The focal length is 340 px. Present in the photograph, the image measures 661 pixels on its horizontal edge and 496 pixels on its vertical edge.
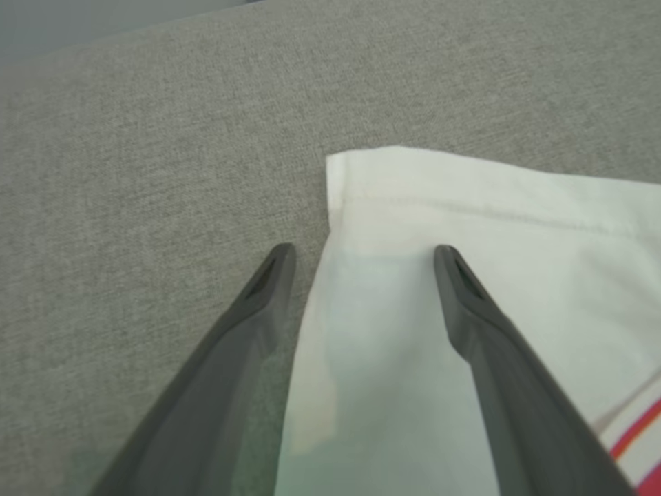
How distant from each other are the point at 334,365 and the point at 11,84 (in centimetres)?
17.5

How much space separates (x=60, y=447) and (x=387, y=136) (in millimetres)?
142

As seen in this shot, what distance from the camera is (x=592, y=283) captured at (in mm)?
100

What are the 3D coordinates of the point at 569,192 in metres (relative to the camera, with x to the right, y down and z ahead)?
(0.085, -0.020, 0.112)

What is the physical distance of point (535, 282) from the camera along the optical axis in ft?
0.33

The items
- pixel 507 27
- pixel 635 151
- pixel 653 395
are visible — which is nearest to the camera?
pixel 653 395

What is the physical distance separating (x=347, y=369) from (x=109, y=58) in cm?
15.8

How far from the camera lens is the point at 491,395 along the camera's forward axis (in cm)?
6.5

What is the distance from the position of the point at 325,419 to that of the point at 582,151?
131 mm

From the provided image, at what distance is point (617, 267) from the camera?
0.329ft

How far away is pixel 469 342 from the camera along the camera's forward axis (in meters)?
0.07

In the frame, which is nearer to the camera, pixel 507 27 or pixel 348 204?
pixel 348 204

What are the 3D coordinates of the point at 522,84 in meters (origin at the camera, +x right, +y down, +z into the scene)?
(0.079, -0.067, 0.129)

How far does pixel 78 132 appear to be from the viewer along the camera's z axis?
0.424ft

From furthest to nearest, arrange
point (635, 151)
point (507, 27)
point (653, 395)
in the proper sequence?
point (507, 27) → point (635, 151) → point (653, 395)

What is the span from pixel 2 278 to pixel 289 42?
0.14m

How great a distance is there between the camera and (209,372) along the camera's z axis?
0.07 m

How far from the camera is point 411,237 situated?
107 millimetres

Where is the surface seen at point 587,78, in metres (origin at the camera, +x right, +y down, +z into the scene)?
(0.109, -0.072, 0.129)

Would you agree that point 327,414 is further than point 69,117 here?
No

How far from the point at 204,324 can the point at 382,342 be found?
0.178 ft

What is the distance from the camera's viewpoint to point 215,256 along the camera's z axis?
0.11m
